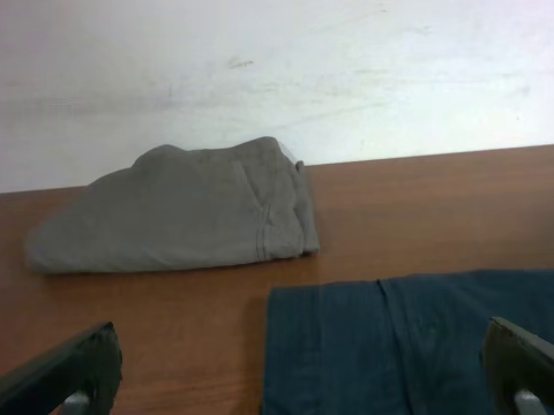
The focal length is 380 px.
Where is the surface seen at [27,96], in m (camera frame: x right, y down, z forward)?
(-0.370, -0.166, 0.580)

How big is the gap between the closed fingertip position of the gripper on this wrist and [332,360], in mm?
196

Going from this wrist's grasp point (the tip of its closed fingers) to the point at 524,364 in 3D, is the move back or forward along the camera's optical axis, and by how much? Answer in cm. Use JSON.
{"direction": "back", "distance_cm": 2.1}

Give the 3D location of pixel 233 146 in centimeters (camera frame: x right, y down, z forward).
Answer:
(-6.7, -9.5, 59.7)

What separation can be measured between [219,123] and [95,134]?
19.5 centimetres

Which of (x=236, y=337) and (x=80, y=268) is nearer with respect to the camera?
(x=236, y=337)

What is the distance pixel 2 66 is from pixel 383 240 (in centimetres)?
58.5

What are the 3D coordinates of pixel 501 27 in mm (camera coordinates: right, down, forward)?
(337, -272, 536)

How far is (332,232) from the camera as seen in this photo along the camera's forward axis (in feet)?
1.482

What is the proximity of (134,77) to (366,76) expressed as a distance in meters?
0.348

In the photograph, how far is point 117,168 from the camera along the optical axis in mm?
632

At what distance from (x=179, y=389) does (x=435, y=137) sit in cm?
53.5

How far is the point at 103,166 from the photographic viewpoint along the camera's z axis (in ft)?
2.069

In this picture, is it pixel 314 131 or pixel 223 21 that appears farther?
pixel 314 131

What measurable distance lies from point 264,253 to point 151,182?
21.6 centimetres

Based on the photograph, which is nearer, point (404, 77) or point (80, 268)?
point (80, 268)

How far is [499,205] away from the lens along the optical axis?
0.469m

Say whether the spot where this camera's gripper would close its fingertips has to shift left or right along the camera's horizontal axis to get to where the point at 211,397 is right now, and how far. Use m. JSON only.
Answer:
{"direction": "left", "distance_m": 0.053}

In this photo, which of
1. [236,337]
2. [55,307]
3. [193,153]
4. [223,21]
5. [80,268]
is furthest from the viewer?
[193,153]

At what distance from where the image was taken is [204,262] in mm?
404

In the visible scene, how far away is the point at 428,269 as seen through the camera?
37.5cm

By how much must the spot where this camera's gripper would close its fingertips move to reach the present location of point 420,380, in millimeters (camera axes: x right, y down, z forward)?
(92, 84, 152)

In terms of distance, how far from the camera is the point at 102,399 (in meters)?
0.090

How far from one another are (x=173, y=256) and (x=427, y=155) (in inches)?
17.79

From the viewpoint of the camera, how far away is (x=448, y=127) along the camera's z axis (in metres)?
0.604

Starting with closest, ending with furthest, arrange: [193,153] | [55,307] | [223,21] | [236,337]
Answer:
[236,337]
[55,307]
[223,21]
[193,153]

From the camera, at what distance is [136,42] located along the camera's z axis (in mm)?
547
